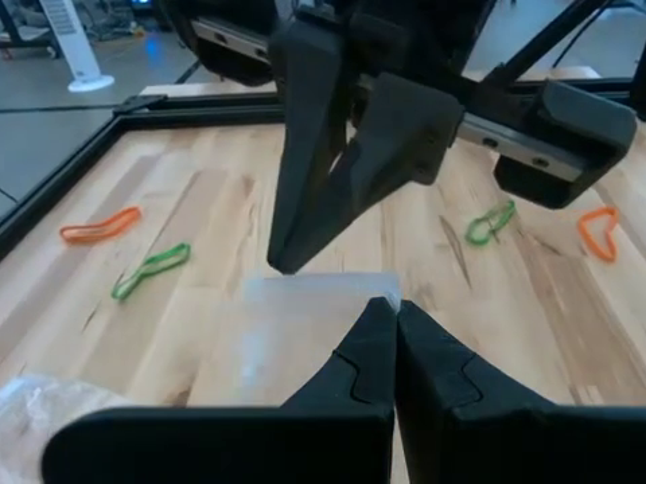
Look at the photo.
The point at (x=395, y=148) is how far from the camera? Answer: around 15.2 centimeters
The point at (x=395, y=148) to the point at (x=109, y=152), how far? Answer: around 55.4 centimeters
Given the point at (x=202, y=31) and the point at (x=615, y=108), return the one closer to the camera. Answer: the point at (x=615, y=108)
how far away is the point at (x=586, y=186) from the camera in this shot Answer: around 15.8 centimeters
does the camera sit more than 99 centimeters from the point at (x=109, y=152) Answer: no
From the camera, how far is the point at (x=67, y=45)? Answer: around 302.1 centimeters
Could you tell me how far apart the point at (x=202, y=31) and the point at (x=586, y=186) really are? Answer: around 16.9 centimeters
